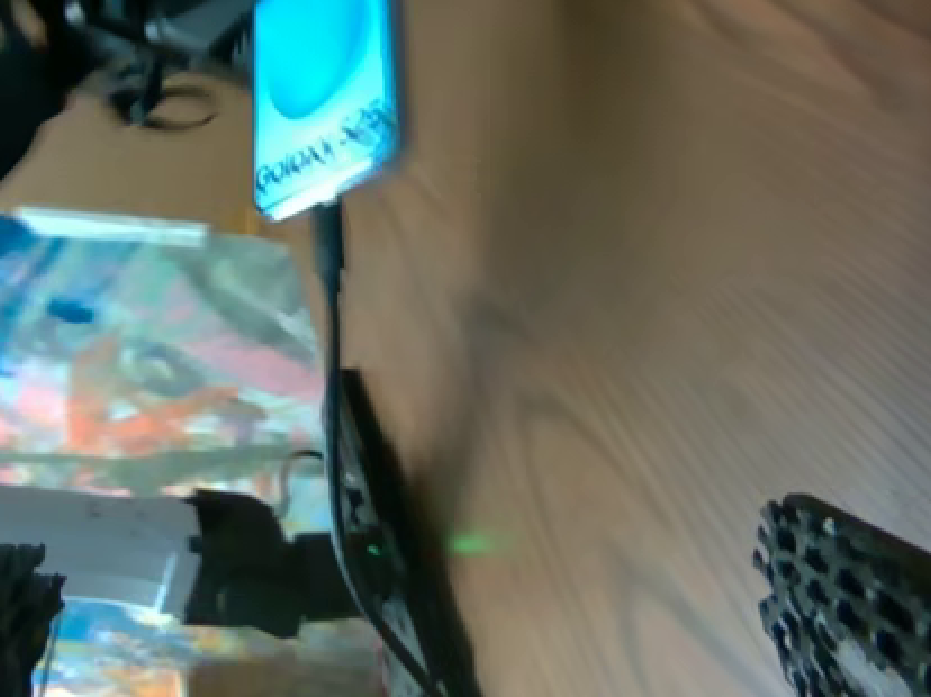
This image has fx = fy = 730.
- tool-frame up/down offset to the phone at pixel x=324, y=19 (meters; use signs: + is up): +0.06
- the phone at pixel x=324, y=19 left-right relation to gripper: left
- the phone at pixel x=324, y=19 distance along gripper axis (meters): 0.17
